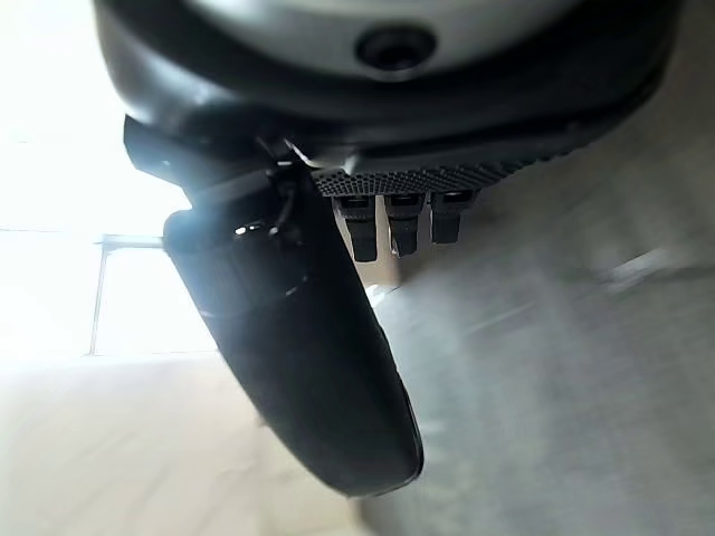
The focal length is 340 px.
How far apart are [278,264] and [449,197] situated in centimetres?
9.1

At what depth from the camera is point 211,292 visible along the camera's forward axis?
63 mm

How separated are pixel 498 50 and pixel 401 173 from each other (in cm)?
3.8

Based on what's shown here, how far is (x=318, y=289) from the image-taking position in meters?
0.064

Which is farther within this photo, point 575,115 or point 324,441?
point 324,441

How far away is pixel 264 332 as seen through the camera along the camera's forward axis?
0.066 metres

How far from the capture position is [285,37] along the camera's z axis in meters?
0.043

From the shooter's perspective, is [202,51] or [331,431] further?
[331,431]

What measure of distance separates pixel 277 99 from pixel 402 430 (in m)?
0.078

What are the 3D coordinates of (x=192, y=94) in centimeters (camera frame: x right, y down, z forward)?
(-2.3, -2.6, 4.7)

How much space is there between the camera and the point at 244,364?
0.070 m

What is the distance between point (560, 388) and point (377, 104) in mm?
984

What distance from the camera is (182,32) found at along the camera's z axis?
43mm

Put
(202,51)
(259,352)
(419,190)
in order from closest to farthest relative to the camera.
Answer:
(202,51), (259,352), (419,190)

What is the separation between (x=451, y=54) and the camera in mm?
46

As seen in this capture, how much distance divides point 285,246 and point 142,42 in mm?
33

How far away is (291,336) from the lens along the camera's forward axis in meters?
0.067

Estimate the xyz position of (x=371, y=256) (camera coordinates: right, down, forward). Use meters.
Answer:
(0.008, -0.012, 0.170)

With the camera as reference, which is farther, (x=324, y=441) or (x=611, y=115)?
(x=324, y=441)

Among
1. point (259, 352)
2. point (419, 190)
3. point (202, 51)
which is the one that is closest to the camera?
point (202, 51)

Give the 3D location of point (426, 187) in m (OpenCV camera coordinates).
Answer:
(0.019, -0.026, 0.093)

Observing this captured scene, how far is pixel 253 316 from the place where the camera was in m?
0.065

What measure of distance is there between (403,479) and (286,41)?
10.1cm
